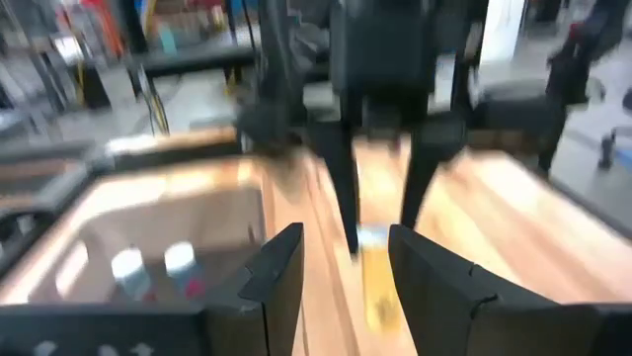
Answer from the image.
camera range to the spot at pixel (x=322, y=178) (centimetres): 52.7
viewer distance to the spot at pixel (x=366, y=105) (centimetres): 18.8
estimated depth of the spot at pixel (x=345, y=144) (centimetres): 19.2
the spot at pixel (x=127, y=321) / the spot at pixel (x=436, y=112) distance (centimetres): 19.3
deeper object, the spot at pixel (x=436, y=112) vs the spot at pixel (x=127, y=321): spot at pixel (x=436, y=112)
